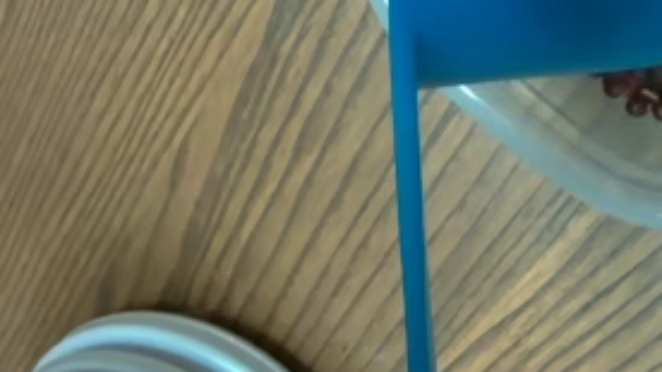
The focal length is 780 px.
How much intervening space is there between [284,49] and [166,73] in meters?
0.047

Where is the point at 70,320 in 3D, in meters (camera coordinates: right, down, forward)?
(-0.105, 0.055, 0.344)

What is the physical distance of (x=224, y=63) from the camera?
0.267 m

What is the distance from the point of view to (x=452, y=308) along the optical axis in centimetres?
26.2

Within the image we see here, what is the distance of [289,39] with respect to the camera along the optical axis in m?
0.253

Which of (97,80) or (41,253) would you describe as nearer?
(97,80)

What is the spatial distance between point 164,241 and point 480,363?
0.416 feet

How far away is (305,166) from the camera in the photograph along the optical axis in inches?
10.51

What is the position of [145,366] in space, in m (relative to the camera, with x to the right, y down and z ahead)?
(-0.062, 0.062, 0.283)

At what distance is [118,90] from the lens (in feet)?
0.952

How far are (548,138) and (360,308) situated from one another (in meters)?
0.140

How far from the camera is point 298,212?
275mm

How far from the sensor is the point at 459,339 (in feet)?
0.868

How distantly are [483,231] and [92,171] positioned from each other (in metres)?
0.152

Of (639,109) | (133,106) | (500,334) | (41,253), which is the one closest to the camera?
(639,109)

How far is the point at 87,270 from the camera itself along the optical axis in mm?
329

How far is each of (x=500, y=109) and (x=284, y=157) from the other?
0.126 metres

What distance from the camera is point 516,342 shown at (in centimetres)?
25.6

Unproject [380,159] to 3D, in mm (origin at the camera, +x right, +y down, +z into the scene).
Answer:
(17, -9, 254)

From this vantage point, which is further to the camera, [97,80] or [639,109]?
[97,80]

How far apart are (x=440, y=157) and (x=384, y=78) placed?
0.030 metres

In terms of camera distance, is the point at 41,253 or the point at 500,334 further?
the point at 41,253

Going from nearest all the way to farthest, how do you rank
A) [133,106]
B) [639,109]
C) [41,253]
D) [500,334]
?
1. [639,109]
2. [500,334]
3. [133,106]
4. [41,253]
